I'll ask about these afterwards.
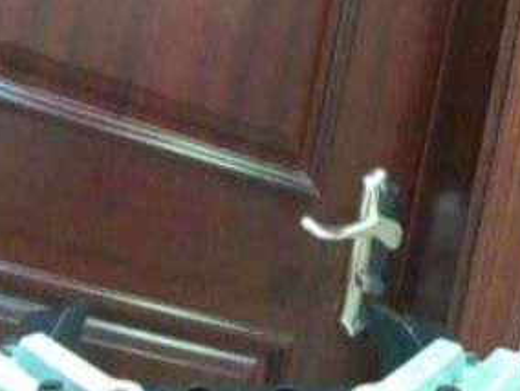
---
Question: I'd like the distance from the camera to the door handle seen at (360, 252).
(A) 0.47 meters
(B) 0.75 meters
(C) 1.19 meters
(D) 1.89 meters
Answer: (B)

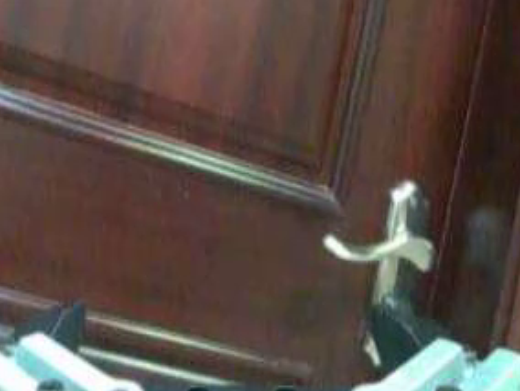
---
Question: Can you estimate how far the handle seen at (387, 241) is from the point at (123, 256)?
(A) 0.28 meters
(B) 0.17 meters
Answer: (A)

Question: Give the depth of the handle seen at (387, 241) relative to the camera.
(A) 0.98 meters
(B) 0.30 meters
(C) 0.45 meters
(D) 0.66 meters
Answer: (D)

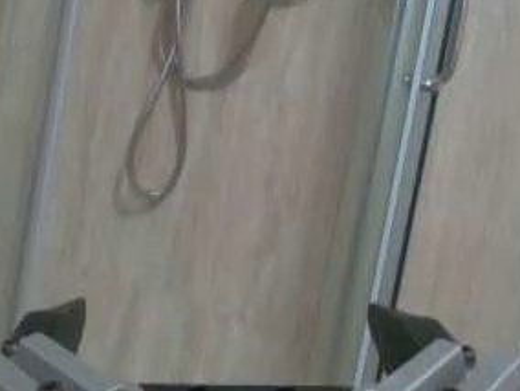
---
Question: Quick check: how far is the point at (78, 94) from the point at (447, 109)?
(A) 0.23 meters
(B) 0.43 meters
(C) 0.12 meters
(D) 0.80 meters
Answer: (D)

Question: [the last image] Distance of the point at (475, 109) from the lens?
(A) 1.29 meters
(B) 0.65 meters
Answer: (A)

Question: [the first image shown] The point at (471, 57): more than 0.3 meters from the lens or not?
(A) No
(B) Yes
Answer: (B)

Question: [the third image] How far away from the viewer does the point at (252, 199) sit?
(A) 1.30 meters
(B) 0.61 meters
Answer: (A)

